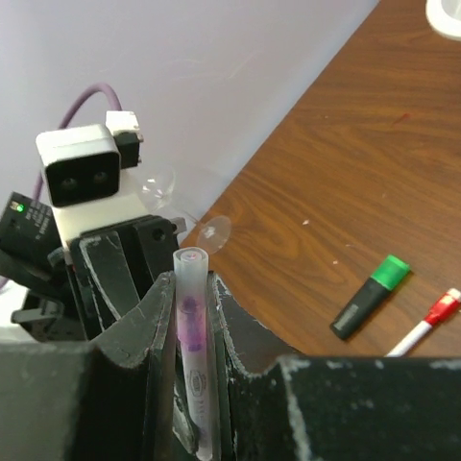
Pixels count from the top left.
Determine the physical width of the bright green cap @ <393, 269>. Measure in cm. Just the number.
Answer: 3.2
The red-ended pen @ <448, 303> is how far from the camera, in cm? Just the number.
Answer: 34.8
camera to the bright green cap @ <393, 269> distance pls
Measure in cm. Just the number.
Answer: 39.7
